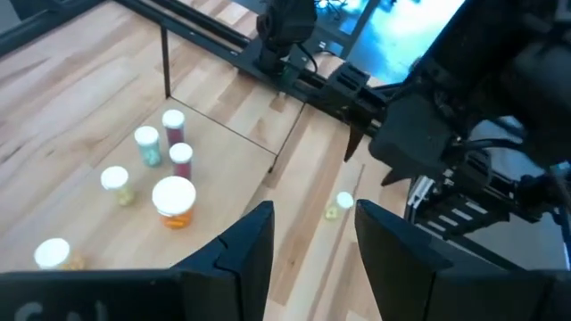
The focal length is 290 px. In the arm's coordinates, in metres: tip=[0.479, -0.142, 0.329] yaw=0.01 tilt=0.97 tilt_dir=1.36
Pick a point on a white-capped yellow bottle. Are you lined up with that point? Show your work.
White-capped yellow bottle: pixel (343, 201)
Going straight down, the gripper lands at: (220, 311)
Error right in the picture ~ 0.157 m
Error up in the picture ~ 0.145 m
Picture right, in the arm's axes = (cos(yaw), sin(yaw)) = (cos(0.01), sin(0.01)) = (1.000, 0.010)
Picture up, in the arm's axes = (-sin(yaw), cos(yaw)) = (-0.010, 1.000)
Move = error right * picture right + error up * picture up = 0.157 * (1.000, 0.010) + 0.145 * (-0.010, 1.000) = (0.156, 0.147) m
Target = tip + move = (0.479, -0.142) + (0.156, 0.147) = (0.635, 0.005) m
Distance to move = sqrt(0.156**2 + 0.147**2) = 0.214 m
Lined up (within 0.02 m)? 0.214 >= 0.02, so no
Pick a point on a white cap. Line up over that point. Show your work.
White cap: pixel (173, 191)
Going straight down, the gripper lands at: (220, 311)
Error right in the picture ~ -0.077 m
Error up in the picture ~ 0.107 m
Picture right, in the arm's axes = (cos(yaw), sin(yaw)) = (cos(0.01), sin(0.01)) = (1.000, 0.010)
Picture up, in the arm's axes = (-sin(yaw), cos(yaw)) = (-0.010, 1.000)
Move = error right * picture right + error up * picture up = -0.077 * (1.000, 0.010) + 0.107 * (-0.010, 1.000) = (-0.078, 0.106) m
Target = tip + move = (0.479, -0.142) + (-0.078, 0.106) = (0.401, -0.036) m
Distance to move = sqrt((-0.078)**2 + 0.106**2) = 0.132 m
Lined up before the move (within 0.02 m)? 0.132 >= 0.02, so no
